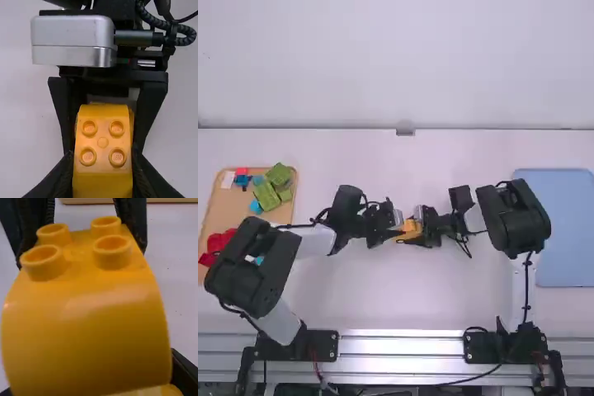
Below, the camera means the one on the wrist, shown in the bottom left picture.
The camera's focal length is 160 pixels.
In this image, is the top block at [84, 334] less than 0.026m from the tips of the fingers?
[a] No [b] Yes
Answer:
a
